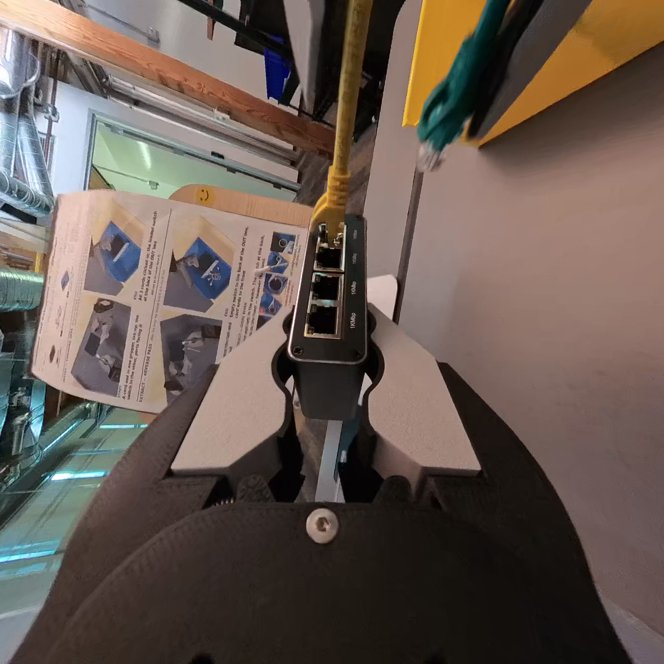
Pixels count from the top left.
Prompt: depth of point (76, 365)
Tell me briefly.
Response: The distance between the lens and point (76, 365) is 385 millimetres.

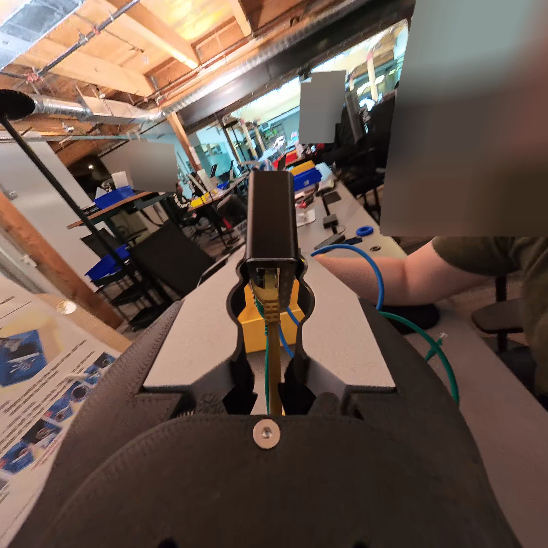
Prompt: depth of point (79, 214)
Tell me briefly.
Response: The distance between the lens and point (79, 214) is 1659 millimetres.

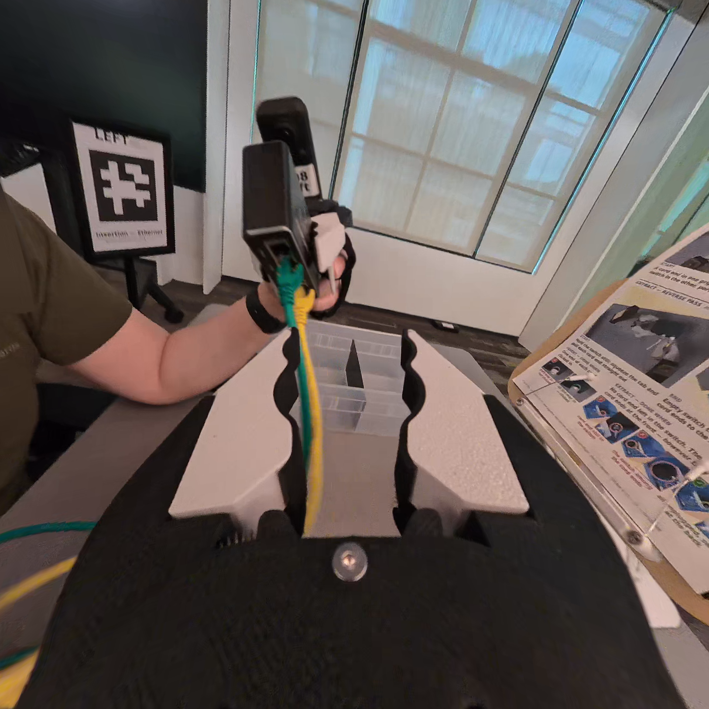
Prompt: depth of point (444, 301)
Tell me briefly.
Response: The distance between the lens and point (444, 301) is 3233 millimetres.

